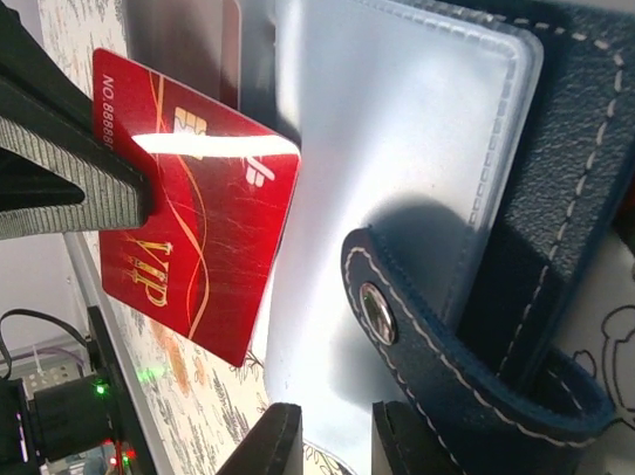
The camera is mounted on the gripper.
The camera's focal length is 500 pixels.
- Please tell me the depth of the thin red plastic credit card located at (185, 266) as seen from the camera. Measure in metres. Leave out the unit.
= 0.141
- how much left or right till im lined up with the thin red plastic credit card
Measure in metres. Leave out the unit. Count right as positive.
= -0.045
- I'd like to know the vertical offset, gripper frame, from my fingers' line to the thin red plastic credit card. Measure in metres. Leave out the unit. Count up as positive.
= 0.007
